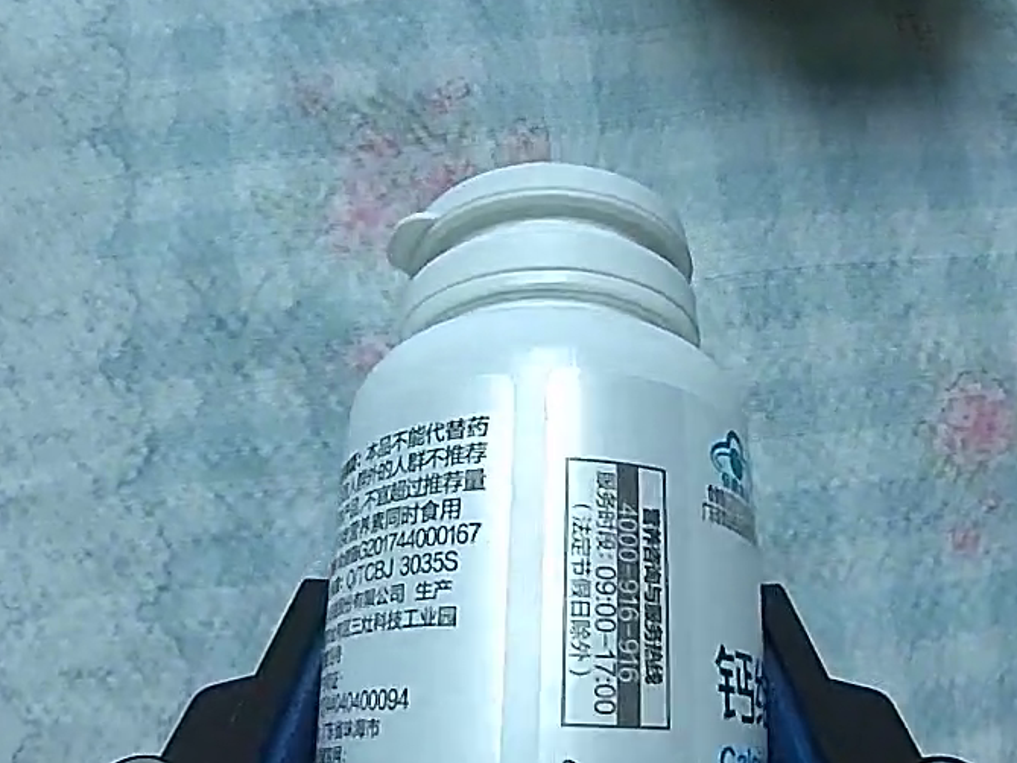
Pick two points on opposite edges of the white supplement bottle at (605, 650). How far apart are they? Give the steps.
Physical span ≈ 4.5 cm
Edges: (326, 643), (761, 655)
Apparent span = √((761 − 326)² + (655 − 643)²) = 435 px
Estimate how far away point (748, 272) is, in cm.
14.5
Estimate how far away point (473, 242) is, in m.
0.11
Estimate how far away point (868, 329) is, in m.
0.14
